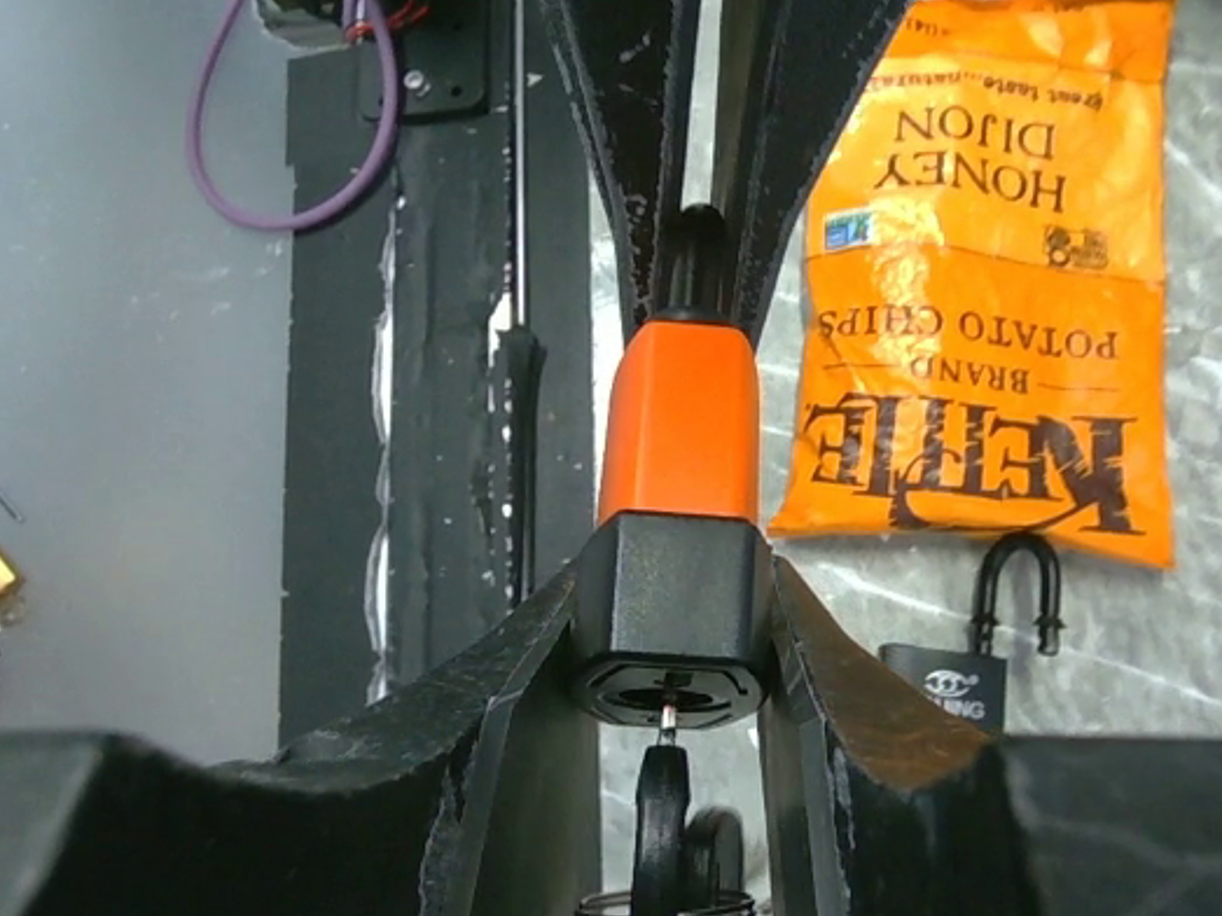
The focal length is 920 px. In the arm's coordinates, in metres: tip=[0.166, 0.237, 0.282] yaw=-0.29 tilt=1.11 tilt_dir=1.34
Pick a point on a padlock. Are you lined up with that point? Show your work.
Padlock: at (963, 685)
Where the gripper would land if lowered vertically: (676, 579)
Error right in the image ≈ 0.078 m
Error up in the image ≈ -0.019 m
Image right, in the arm's axes = (cos(yaw), sin(yaw)) = (cos(-0.29), sin(-0.29)) = (0.958, -0.286)
Image up, in the arm's axes = (-sin(yaw), cos(yaw)) = (0.286, 0.958)
Move = error right × image right + error up × image up = 0.078 × (0.958, -0.286) + (-0.019) × (0.286, 0.958) = (0.069, -0.041) m
Goal = tip + move = (0.166, 0.237) + (0.069, -0.041) = (0.235, 0.196) m
Length of the move = √(0.069² + (-0.041)²) = 0.080 m
Lined up (within 0.02 m)? 0.080 ≥ 0.02, so no
